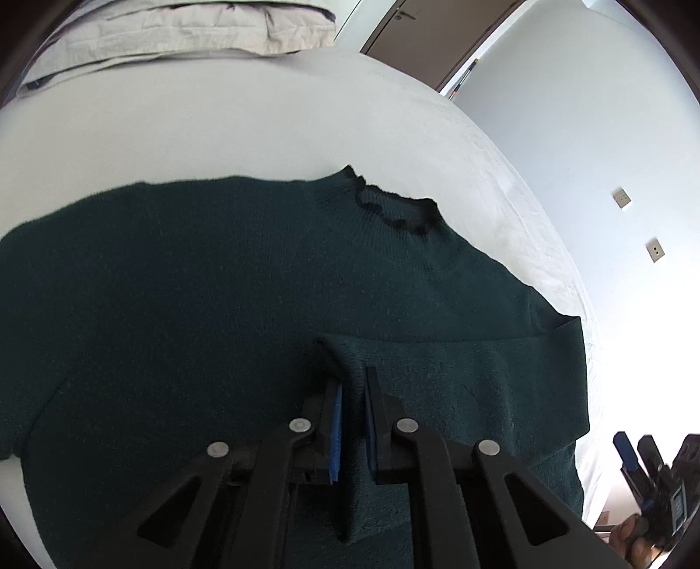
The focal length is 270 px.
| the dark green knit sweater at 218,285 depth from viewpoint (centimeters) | 12.5 |
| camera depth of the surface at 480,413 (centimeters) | 15.6 |
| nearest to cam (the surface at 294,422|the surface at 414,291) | surface at 294,422 |
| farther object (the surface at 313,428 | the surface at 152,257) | surface at 152,257 |
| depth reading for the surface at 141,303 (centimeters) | 10.1 |
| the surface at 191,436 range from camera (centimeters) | 9.0 |
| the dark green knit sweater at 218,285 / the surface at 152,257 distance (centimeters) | 4.2 |
